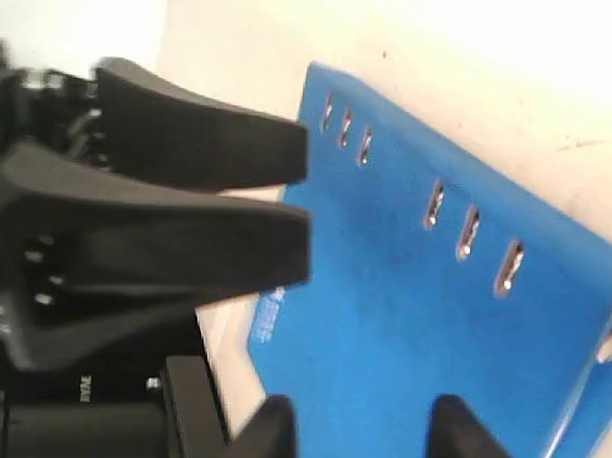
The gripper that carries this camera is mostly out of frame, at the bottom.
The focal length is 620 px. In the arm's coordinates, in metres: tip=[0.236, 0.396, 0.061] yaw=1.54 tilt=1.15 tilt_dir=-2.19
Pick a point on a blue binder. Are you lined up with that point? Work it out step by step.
Blue binder: at (455, 285)
Where the gripper would land, going straight down: (540, 434)
Error right in the image ≈ -0.027 m
Error up in the image ≈ 0.039 m
Image right, in the arm's axes = (cos(yaw), sin(yaw)) = (cos(1.54), sin(1.54)) = (0.031, 1.000)
Image up, in the arm's axes = (-sin(yaw), cos(yaw)) = (-1.000, 0.031)
Move = error right × image right + error up × image up = -0.027 × (0.031, 1.000) + 0.039 × (-1.000, 0.031) = (-0.040, -0.026) m
Target = tip + move = (0.236, 0.396) + (-0.040, -0.026) = (0.196, 0.370) m
Length of the move = √((-0.040)² + (-0.026)²) = 0.048 m
Lined up (within 0.02 m)? 0.048 ≥ 0.02, so no
